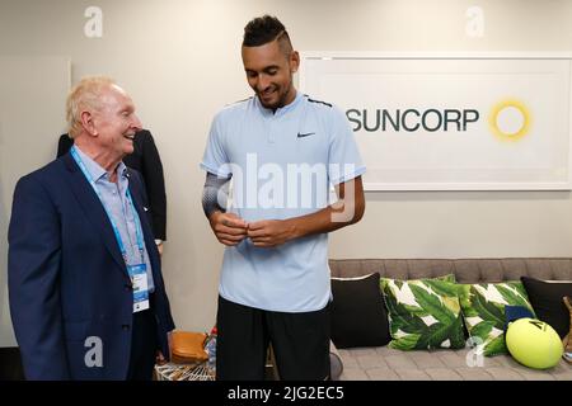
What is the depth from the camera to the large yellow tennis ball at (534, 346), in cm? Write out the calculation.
Edge pixels: (505, 343), (563, 343)
Real span parallel to the image plane: about 27.2 cm
Apparent span = 563 - 505 = 58 px
Focal length: about 520 px
Distance from the camera = focal length * real span / apparent span = 520 * 27.2 / 58 = 243.9 cm
